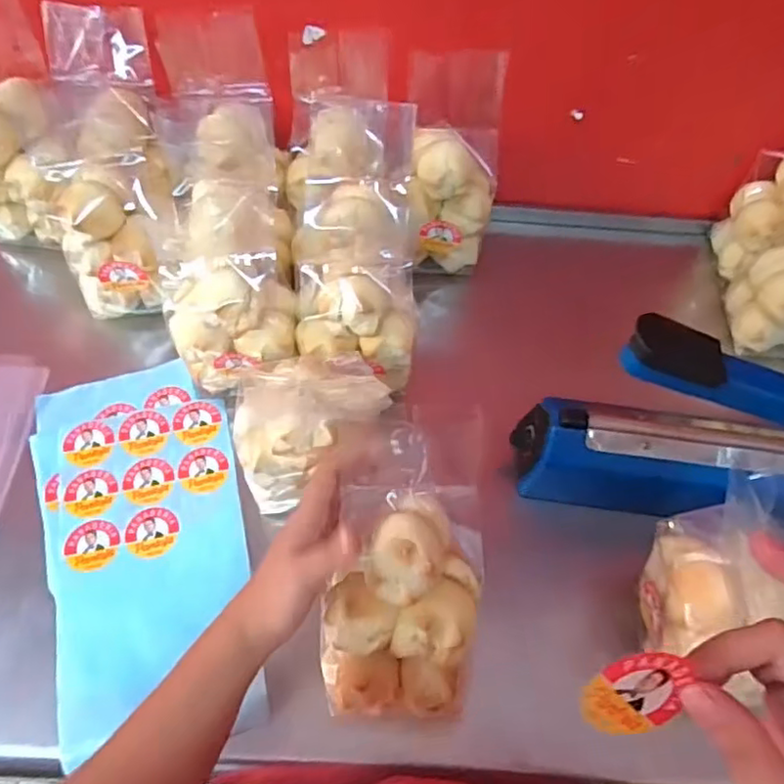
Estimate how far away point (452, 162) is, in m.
0.60
